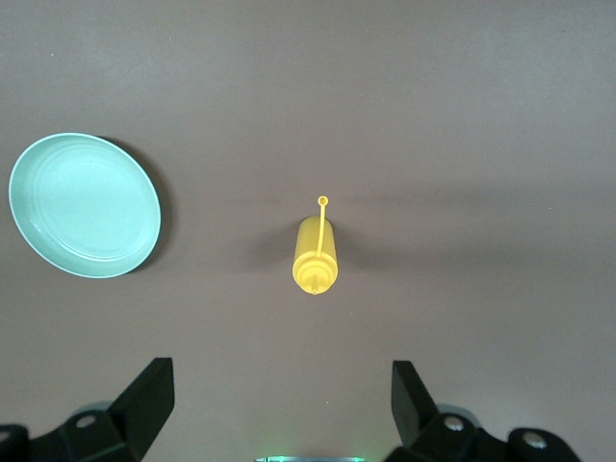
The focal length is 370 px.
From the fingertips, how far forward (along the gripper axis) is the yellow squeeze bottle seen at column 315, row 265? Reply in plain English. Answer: Around 21.5 cm forward.
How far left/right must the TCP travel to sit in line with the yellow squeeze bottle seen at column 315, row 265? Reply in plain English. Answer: About 1.8 cm right.
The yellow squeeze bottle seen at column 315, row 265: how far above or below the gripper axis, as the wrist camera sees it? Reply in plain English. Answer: Shift 0.2 cm up to line up.
